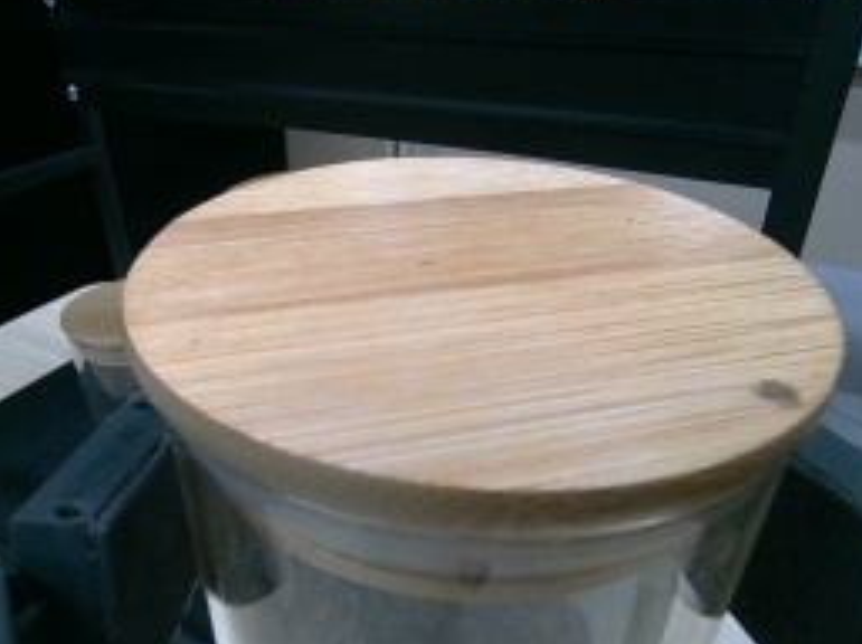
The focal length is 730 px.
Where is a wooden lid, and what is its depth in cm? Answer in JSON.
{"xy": [467, 343], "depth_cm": 5.2}
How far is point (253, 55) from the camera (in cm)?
36.0
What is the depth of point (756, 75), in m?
0.261
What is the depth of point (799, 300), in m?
0.057
